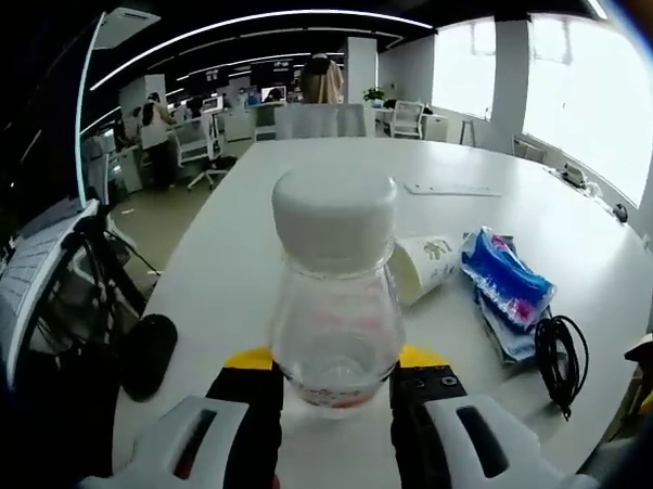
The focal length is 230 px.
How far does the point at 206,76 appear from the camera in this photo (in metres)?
2.366

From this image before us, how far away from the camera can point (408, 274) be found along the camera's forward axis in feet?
0.673

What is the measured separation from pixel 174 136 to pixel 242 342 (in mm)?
3031

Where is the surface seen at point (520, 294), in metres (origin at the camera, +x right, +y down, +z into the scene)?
(0.222, 0.057, 0.189)

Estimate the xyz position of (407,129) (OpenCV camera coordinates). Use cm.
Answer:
(117.0, -169.7, 291.4)

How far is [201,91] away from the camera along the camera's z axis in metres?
2.483

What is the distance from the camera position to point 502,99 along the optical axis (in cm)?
190.0

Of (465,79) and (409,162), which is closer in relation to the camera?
(409,162)

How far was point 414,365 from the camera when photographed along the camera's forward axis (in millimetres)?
76

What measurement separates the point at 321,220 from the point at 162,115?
336.1 cm

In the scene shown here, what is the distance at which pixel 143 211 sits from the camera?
2.140 metres

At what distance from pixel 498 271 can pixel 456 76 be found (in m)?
4.350

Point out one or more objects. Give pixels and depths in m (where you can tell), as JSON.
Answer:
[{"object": "white cap", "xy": [334, 215], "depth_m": 0.048}, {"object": "clear bottle", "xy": [335, 325]}]

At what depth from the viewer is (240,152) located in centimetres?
355.4

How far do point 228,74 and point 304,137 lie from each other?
283.7 cm

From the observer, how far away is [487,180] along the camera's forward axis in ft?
1.825

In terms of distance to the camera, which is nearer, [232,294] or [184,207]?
[232,294]

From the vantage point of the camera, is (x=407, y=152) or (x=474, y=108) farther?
(x=474, y=108)
